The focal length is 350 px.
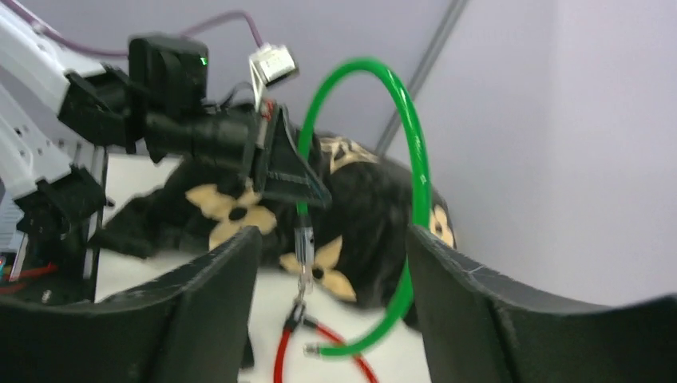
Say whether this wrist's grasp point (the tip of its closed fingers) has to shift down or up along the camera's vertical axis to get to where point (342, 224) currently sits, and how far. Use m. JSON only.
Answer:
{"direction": "down", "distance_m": 0.041}

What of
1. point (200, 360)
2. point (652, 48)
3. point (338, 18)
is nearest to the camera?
point (200, 360)

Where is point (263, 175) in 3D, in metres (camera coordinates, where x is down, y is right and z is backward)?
(-0.018, -0.077, -0.361)

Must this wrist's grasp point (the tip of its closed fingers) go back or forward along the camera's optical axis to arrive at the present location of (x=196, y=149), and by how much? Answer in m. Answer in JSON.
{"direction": "forward", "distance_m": 0.211}

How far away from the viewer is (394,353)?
0.616 m

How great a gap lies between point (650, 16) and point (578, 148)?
0.227 metres

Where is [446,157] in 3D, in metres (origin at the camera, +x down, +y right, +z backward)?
(-0.091, 0.283, -0.889)

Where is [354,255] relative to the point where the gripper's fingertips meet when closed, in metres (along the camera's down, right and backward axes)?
(0.100, 0.035, -0.489)

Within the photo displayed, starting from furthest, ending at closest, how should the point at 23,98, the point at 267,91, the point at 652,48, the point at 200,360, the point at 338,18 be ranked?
the point at 338,18, the point at 23,98, the point at 652,48, the point at 267,91, the point at 200,360

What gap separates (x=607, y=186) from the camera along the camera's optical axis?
0.600m

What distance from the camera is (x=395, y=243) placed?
2.090 feet

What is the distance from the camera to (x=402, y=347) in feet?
2.079

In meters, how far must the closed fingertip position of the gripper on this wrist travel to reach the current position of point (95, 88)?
0.330

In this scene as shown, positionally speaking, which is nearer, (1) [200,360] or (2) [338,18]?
(1) [200,360]

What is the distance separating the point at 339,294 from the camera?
2.109ft

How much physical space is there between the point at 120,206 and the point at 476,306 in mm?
717

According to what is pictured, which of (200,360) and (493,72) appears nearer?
(200,360)

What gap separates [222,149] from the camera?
359 mm

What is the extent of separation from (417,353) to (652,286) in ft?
1.287

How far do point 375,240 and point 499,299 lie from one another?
0.569 metres

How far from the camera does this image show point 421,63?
938 millimetres

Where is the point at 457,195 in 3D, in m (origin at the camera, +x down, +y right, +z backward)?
(0.006, 0.301, -0.857)

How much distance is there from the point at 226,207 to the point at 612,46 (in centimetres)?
72.5

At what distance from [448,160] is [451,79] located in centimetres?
20.9

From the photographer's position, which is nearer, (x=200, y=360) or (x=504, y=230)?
(x=200, y=360)

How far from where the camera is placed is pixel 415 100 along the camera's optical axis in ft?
3.236

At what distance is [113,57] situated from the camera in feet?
2.147
